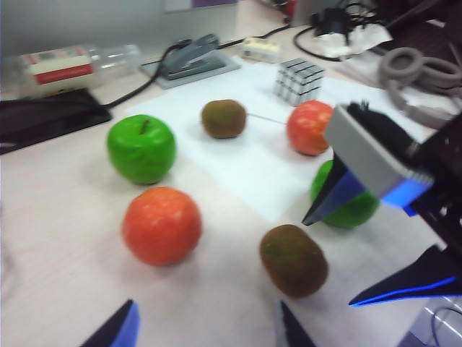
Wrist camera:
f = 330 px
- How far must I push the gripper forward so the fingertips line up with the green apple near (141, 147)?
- 0.266 metres
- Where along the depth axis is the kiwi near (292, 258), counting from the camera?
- 0.303 metres
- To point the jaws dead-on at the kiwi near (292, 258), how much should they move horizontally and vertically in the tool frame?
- 0.059 metres to the right, 0.136 metres down
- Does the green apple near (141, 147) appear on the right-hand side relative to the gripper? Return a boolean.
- false
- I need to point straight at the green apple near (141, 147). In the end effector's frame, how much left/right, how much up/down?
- 0.099 metres to the left, 0.071 metres down
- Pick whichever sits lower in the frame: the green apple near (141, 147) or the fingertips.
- the fingertips
